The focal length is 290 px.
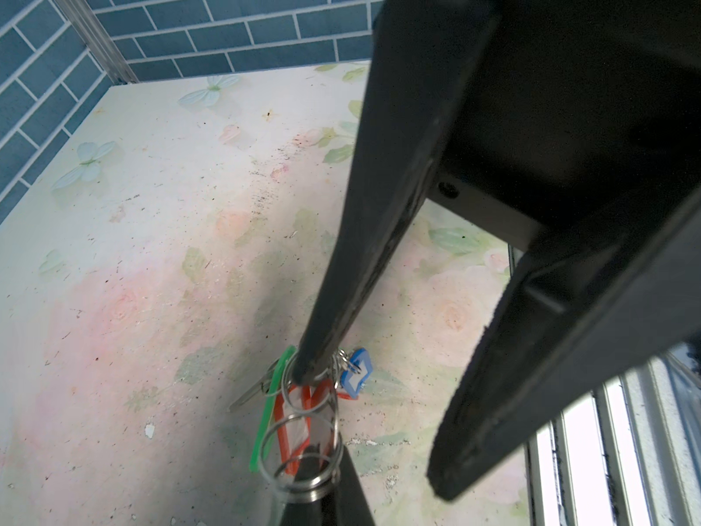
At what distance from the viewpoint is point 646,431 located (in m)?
0.216

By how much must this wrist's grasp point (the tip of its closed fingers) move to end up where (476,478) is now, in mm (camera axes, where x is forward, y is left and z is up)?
(-29, -35, 17)

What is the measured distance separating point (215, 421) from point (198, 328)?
0.300 feet

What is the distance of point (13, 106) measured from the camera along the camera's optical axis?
454 mm

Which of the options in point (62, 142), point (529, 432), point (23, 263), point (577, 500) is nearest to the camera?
point (529, 432)

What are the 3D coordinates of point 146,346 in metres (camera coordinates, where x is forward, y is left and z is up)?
(0.283, 0.213, -0.081)

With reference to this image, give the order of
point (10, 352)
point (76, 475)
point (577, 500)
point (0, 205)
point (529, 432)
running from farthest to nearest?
point (0, 205) → point (10, 352) → point (76, 475) → point (577, 500) → point (529, 432)

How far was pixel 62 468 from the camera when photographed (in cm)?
22.8

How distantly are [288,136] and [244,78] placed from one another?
191 mm

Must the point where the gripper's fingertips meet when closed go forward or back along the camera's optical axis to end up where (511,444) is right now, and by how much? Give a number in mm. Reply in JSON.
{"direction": "back", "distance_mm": 31}

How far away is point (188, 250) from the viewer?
0.341 m

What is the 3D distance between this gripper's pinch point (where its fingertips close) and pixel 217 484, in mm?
191

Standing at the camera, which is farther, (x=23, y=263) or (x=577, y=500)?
(x=23, y=263)

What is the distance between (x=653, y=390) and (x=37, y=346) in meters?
0.578

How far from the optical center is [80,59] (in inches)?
21.80

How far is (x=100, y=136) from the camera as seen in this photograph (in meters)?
0.498

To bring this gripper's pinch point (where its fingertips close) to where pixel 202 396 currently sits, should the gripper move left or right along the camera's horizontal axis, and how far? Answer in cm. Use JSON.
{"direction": "left", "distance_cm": 12.7}

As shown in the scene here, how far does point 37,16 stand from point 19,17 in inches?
1.18

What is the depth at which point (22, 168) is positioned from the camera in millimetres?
464

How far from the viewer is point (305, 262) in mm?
315

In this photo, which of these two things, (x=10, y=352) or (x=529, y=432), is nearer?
(x=529, y=432)

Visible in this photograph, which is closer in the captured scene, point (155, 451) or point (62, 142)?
point (155, 451)

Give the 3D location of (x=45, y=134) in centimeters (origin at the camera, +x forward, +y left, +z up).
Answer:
(49.6, 54.7, 21.6)

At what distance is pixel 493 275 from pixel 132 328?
37.2cm

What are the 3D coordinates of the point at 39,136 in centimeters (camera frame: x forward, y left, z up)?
(48.8, 55.0, 20.9)

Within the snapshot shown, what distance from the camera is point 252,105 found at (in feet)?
1.578

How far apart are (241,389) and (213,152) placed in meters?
0.334
